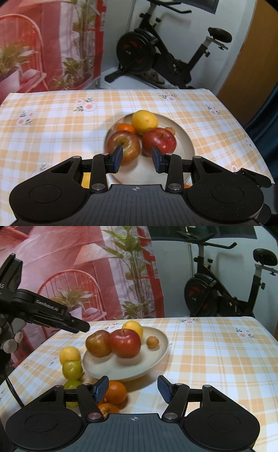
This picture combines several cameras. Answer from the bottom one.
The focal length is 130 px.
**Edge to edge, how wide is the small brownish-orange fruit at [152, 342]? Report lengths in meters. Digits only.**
0.028

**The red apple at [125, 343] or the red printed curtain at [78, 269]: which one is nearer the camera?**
red apple

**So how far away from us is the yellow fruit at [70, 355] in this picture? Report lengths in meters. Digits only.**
0.276

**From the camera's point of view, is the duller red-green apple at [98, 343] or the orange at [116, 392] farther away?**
duller red-green apple

